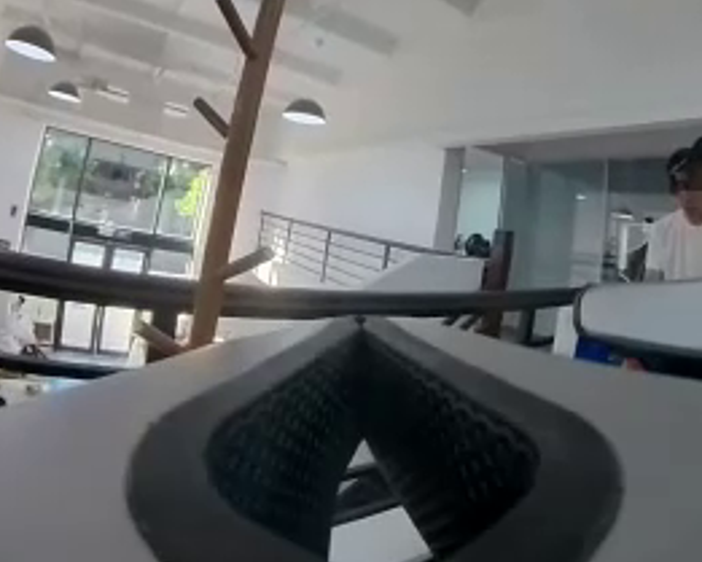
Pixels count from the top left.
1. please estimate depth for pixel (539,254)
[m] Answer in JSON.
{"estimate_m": 5.376}
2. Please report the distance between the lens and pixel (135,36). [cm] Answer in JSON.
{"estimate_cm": 454.1}
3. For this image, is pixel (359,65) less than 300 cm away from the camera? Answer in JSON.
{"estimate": false}
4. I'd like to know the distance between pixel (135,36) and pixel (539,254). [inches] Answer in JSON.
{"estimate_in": 252.9}
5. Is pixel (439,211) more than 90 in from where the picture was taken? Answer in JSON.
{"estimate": true}
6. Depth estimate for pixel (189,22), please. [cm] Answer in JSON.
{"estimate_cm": 431.6}
